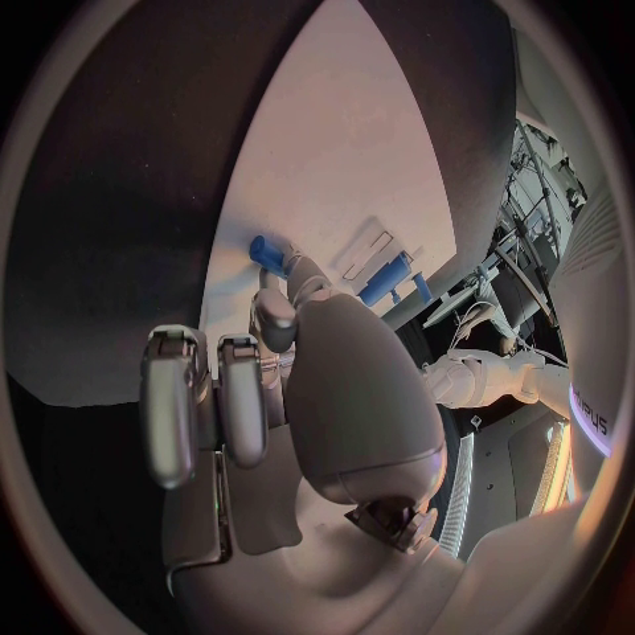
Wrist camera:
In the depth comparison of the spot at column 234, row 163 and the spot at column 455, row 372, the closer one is the spot at column 234, row 163.
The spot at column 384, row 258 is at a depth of 16 cm.
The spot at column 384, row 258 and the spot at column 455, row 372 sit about 31 cm from each other.
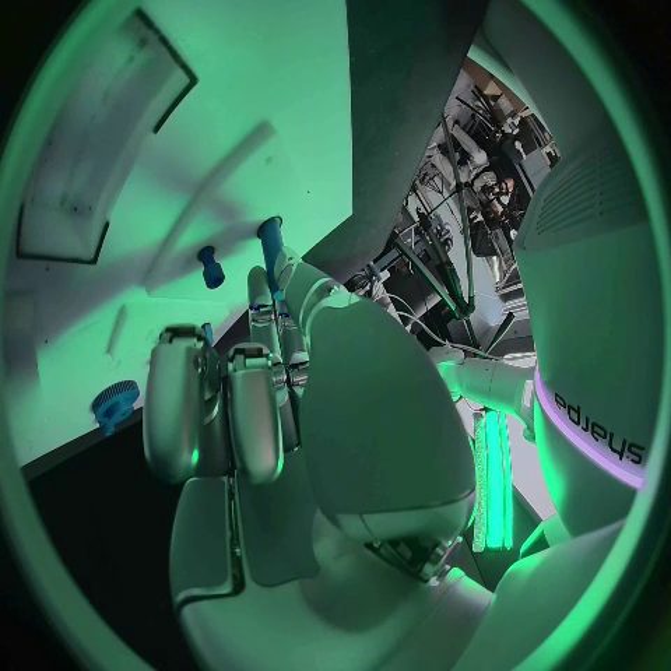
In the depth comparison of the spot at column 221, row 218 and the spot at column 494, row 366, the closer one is the spot at column 221, row 218.
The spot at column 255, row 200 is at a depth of 10 cm.
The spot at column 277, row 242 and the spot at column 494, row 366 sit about 48 cm from each other.
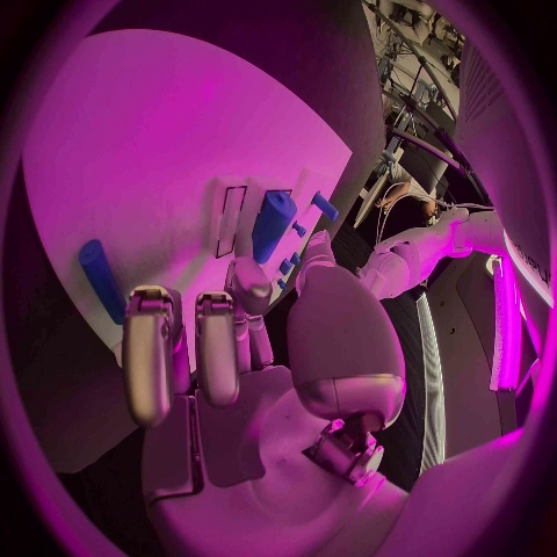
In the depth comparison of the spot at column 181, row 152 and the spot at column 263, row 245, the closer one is the spot at column 181, row 152.
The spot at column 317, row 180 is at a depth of 21 cm.
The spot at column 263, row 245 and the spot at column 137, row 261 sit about 11 cm from each other.
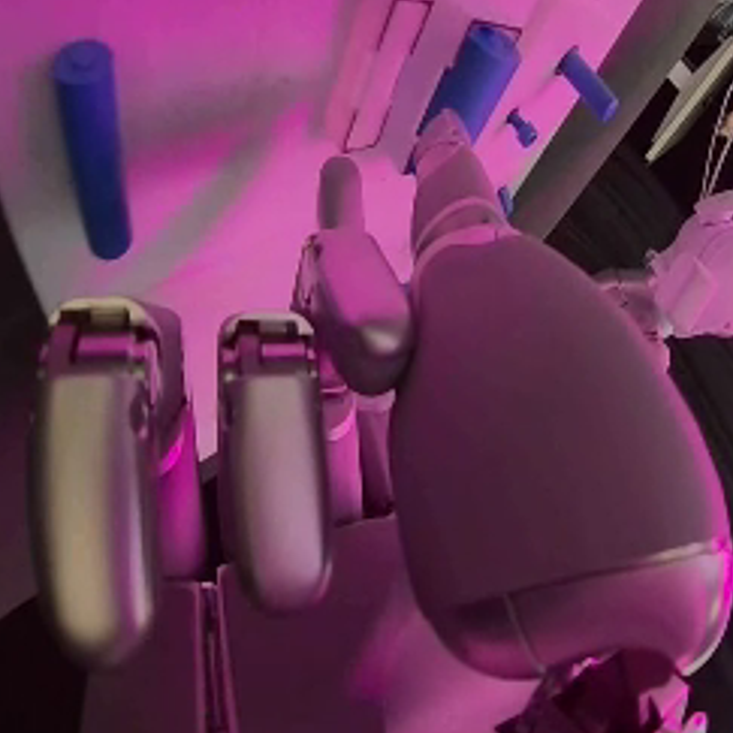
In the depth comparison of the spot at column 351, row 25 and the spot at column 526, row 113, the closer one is the spot at column 351, row 25.
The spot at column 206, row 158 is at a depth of 12 cm.
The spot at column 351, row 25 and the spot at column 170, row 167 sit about 7 cm from each other.
